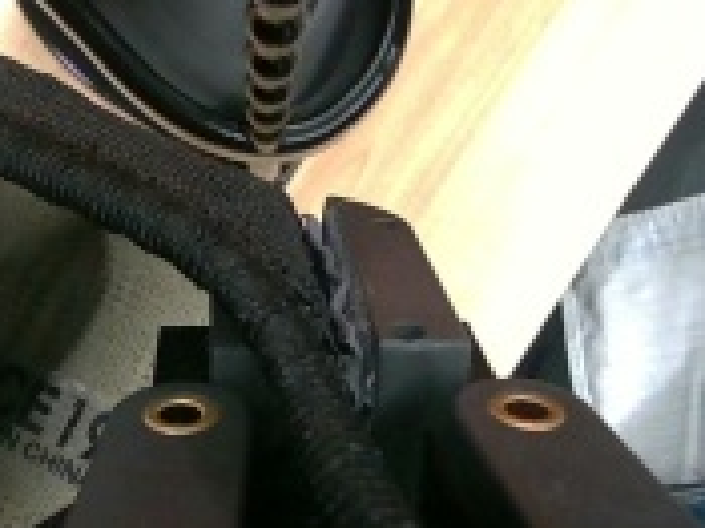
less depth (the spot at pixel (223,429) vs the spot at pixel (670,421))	the spot at pixel (223,429)
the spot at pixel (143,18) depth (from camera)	12.7 in
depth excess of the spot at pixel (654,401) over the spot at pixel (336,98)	6.9 in
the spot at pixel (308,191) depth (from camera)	17.9 in
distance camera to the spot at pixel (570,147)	18.6 in
